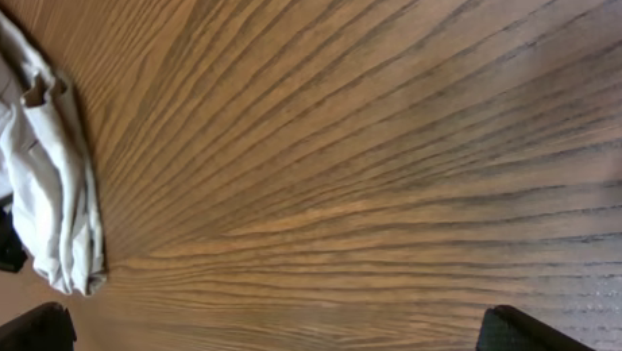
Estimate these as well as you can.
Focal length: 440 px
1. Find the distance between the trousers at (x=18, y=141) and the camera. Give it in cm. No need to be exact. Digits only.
38
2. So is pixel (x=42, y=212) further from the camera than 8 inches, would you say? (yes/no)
yes
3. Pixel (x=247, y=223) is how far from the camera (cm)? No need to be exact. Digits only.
26
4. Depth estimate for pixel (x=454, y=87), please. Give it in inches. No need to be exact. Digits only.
6
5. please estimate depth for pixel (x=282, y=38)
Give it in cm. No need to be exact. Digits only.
19
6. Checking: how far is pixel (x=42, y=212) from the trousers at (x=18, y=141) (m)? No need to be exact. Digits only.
0.08
